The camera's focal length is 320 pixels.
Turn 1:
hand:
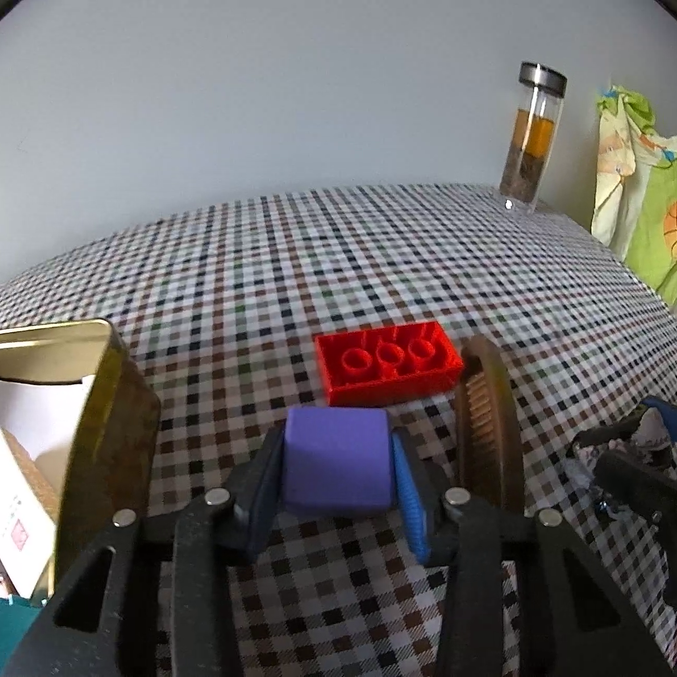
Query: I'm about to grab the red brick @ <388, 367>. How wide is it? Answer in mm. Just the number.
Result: 37
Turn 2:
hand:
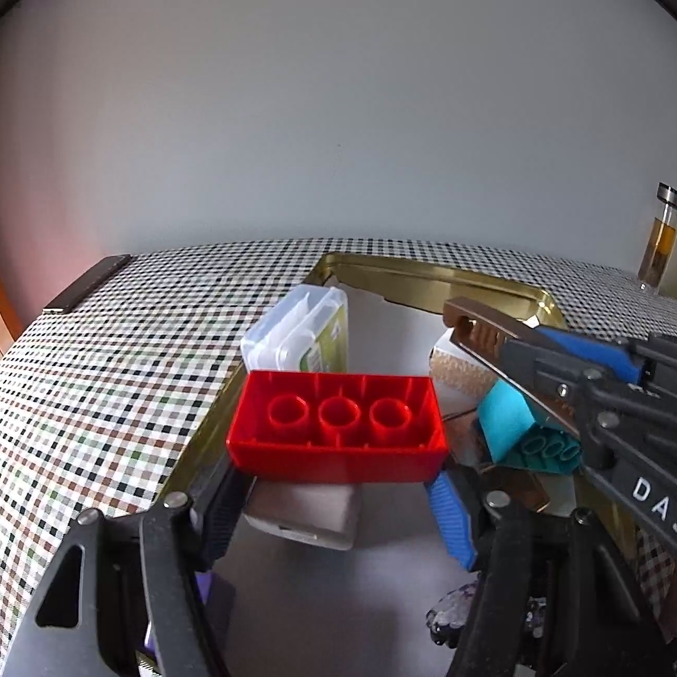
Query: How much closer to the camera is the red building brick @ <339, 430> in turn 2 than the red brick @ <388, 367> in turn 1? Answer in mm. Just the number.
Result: 48
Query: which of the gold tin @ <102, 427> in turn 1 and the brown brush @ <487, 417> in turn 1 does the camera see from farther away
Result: brown brush
